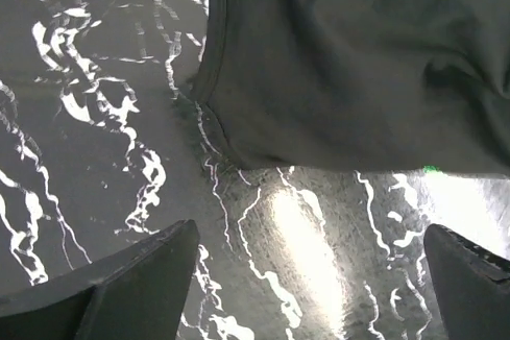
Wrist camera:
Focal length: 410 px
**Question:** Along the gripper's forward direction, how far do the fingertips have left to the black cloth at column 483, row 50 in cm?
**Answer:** 17.3 centimeters

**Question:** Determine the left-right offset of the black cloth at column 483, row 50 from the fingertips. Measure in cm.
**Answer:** 11.8 centimeters right

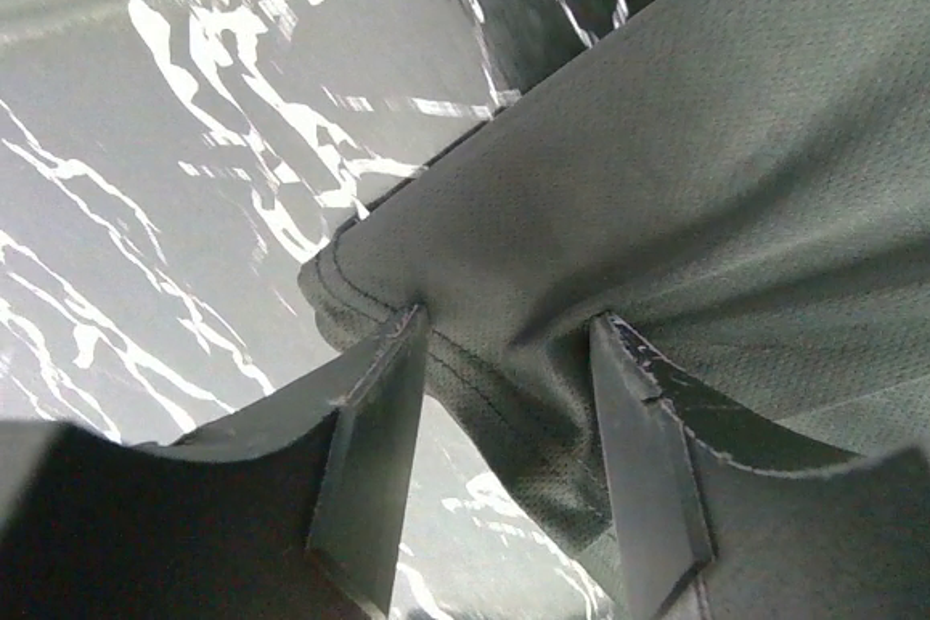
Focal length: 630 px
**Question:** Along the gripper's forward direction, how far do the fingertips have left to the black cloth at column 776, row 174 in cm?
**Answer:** 0.6 centimeters

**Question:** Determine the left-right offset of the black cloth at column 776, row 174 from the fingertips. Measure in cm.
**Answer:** 5.2 centimeters right

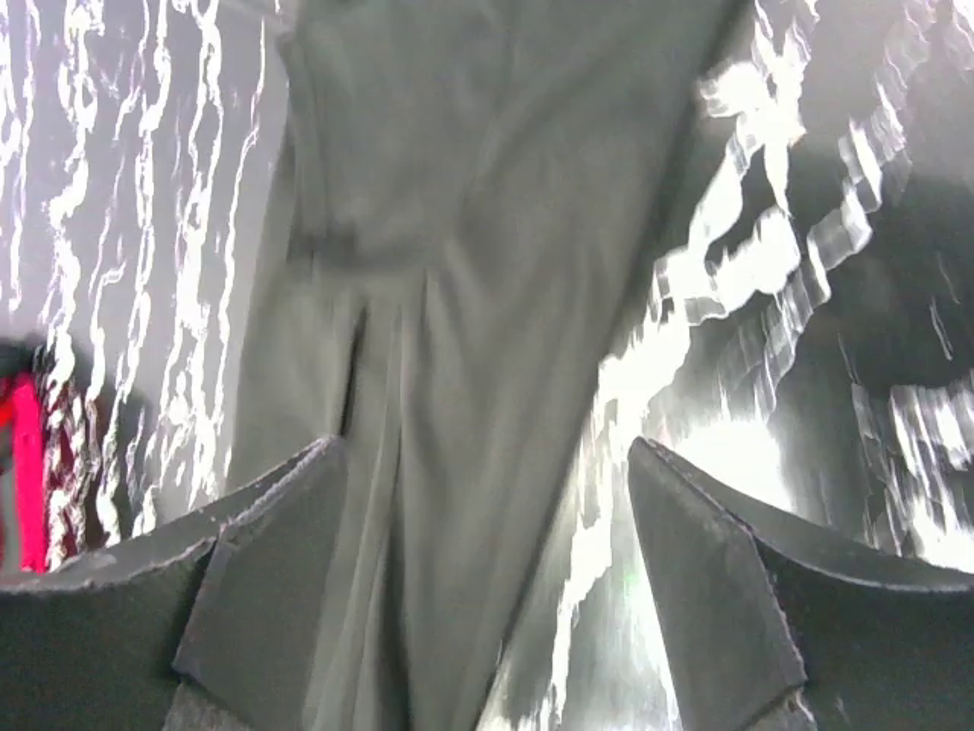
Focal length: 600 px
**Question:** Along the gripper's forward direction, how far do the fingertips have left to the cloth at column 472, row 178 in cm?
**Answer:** 17.9 centimeters

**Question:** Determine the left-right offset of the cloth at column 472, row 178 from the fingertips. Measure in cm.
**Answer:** 0.8 centimeters left

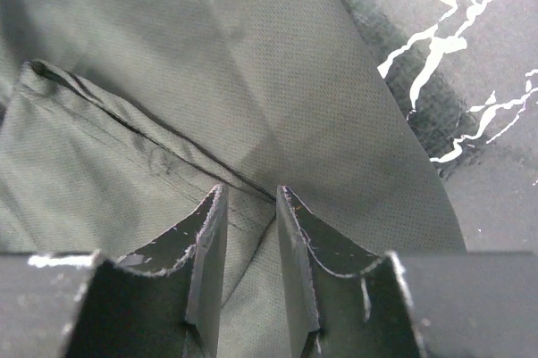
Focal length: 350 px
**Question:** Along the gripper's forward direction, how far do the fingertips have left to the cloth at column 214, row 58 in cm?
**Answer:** 5.7 centimeters

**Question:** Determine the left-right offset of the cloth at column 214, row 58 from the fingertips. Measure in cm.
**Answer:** 1.7 centimeters left

